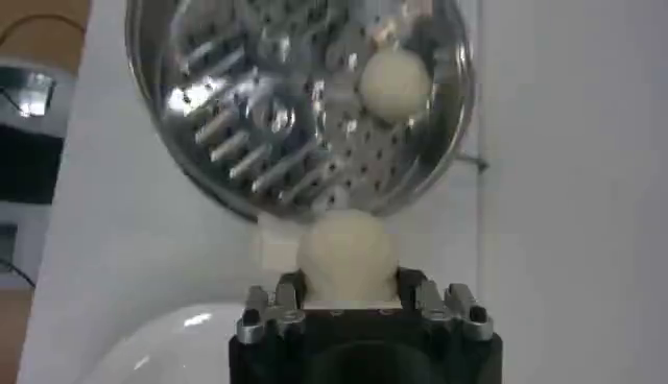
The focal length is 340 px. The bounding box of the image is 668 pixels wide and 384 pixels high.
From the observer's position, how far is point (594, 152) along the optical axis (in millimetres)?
373

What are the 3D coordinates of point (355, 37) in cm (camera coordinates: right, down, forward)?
(2.1, -17.7, 37.5)

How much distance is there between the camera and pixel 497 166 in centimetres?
52.6

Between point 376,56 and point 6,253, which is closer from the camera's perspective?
point 376,56

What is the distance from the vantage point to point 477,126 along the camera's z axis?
22.60 inches

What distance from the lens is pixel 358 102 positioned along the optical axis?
0.37 meters

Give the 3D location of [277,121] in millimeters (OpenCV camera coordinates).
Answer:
(-59, -75, 340)

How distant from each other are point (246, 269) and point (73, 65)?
1.09m

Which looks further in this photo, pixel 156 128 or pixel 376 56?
pixel 376 56

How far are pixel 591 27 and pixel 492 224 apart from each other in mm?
281

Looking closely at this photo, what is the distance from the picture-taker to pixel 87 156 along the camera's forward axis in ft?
1.39

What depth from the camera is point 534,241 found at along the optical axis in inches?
17.29

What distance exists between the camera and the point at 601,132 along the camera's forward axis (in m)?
0.37

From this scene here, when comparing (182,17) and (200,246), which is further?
(200,246)

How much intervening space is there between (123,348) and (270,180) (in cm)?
25.6

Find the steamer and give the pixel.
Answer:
(304, 95)

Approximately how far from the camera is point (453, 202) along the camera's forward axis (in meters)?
0.54

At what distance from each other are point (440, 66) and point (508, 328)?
35.9 centimetres
